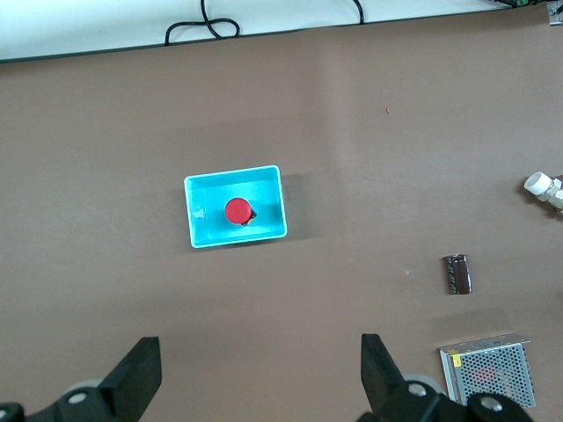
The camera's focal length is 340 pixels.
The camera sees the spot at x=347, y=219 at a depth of 573 mm.
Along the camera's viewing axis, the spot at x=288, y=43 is 589 mm out.
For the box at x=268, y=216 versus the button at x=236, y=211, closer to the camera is the button.
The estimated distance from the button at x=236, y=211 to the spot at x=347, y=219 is 191 mm.
